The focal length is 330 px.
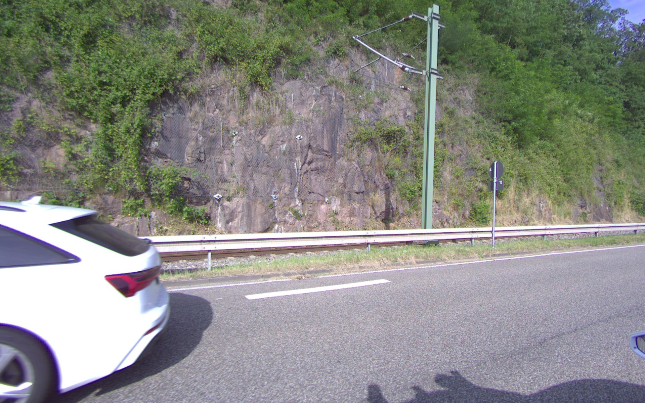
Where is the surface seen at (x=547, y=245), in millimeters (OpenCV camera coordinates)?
(7700, 1385, 11454)

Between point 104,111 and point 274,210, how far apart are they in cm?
725

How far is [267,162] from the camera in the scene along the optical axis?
1481cm

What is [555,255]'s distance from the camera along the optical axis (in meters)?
9.62

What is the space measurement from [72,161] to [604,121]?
56.9 metres

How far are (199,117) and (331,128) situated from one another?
635 centimetres

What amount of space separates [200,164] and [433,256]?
975 centimetres

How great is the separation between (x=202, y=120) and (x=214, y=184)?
258 cm

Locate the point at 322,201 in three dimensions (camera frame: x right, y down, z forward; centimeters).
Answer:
(-11, -11, 1655)

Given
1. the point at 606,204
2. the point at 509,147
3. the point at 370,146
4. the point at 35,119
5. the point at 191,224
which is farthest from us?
the point at 606,204

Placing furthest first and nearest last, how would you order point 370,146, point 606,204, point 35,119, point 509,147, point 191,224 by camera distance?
point 606,204 > point 509,147 > point 370,146 > point 35,119 > point 191,224

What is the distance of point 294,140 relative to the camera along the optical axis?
15.6 metres

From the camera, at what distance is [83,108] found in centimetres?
1182

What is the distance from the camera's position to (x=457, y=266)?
764cm

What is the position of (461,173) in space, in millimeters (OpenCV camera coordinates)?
(9569, -2069, 23124)

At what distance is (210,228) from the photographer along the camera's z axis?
2901 millimetres

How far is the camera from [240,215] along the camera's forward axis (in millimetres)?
14015

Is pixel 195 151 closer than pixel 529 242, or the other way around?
pixel 529 242

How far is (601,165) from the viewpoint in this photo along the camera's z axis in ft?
117

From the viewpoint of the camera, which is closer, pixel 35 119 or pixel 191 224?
pixel 191 224

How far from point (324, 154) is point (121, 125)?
8.66 meters

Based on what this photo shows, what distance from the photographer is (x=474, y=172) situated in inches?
924
